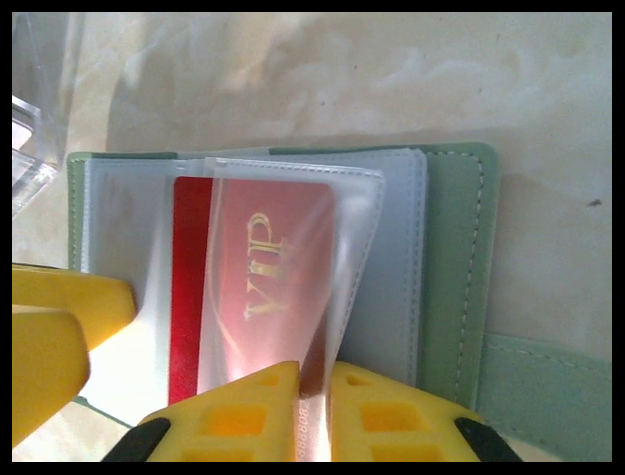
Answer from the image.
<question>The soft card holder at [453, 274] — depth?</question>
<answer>It's roughly 8.0 centimetres from the lens.</answer>
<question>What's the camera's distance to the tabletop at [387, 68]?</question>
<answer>Approximately 9.2 centimetres.</answer>
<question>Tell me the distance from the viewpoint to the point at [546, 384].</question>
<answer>Its depth is about 7.5 centimetres.</answer>
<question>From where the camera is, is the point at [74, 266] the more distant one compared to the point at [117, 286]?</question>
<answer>yes</answer>
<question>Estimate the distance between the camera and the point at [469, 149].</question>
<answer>That's 8.2 centimetres.</answer>
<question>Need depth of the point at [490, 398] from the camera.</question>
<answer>Maybe 8.0 centimetres.</answer>
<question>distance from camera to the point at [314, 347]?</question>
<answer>It's about 9.0 centimetres away.</answer>
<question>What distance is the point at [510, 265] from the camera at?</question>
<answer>The depth is 7.8 centimetres.</answer>
